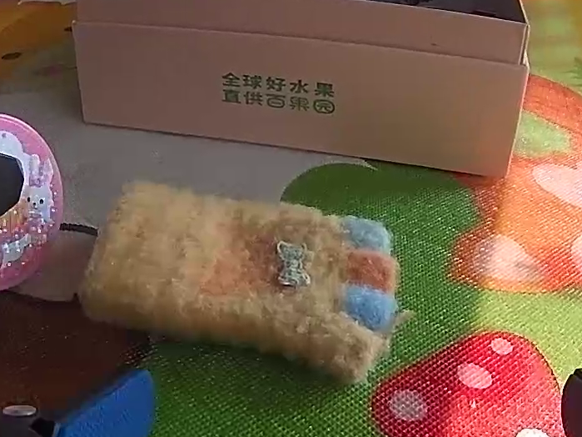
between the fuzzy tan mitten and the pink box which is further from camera The pink box
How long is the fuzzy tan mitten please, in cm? 8.9 centimeters
